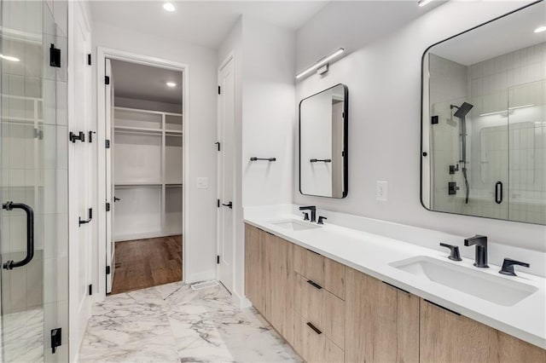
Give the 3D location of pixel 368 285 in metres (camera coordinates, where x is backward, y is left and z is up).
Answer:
(-1.18, -0.43, -0.46)

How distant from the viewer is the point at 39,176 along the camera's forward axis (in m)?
1.47

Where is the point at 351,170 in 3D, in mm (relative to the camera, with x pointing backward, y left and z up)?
(-2061, -603, 82)

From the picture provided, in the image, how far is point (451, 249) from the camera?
1.30 m

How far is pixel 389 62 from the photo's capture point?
69.3 inches

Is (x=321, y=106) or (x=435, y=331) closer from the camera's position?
(x=435, y=331)

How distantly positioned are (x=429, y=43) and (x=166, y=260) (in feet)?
12.5

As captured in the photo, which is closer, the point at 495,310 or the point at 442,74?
the point at 495,310

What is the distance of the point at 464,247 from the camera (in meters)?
1.34

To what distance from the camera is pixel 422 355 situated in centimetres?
98

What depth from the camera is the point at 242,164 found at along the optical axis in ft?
8.15

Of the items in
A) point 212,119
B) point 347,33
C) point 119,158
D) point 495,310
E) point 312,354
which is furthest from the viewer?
point 119,158

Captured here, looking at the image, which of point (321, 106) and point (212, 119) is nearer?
point (321, 106)

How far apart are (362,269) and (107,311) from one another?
239cm

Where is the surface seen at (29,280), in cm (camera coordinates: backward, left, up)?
(-142, 130, -53)

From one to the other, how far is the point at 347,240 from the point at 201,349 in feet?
4.28

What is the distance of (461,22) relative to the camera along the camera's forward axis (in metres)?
1.37

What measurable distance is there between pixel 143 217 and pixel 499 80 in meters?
5.21

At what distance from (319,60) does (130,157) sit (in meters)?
3.87

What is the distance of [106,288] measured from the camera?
2.70 metres

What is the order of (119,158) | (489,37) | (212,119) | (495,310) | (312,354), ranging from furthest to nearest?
(119,158) → (212,119) → (312,354) → (489,37) → (495,310)

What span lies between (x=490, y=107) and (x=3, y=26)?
88.4 inches

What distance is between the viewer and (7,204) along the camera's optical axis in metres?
1.21
